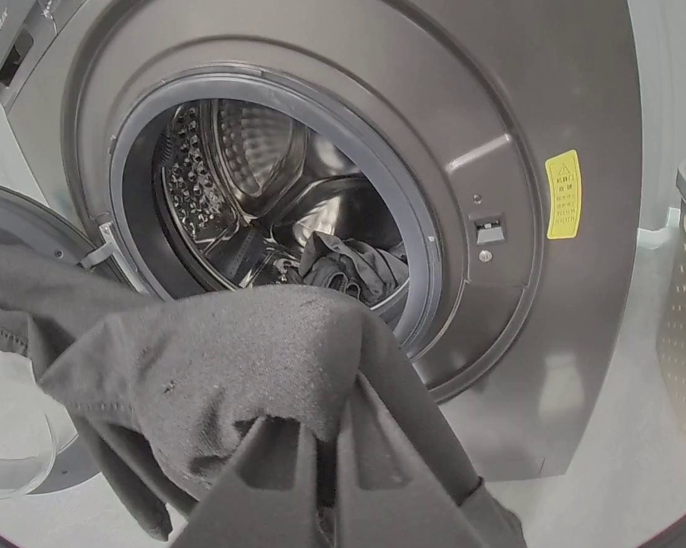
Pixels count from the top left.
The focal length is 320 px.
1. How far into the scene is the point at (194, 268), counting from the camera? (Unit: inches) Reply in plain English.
Seen from the camera, the point at (194, 268) lies at a depth of 15.4 in.
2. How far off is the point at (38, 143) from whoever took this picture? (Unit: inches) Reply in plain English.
Measured from the camera, the point at (38, 143) is 10.1 in away.
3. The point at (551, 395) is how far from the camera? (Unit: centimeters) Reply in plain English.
Measured from the camera, the point at (551, 395) is 28.3 cm away.
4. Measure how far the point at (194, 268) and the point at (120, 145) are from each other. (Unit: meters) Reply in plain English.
From the point at (194, 268) to the point at (120, 145) it is 0.194 m.
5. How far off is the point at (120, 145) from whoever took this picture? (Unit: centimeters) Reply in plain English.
The range from the camera to the point at (120, 145) is 22.7 cm.
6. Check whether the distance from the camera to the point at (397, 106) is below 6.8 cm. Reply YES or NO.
NO.
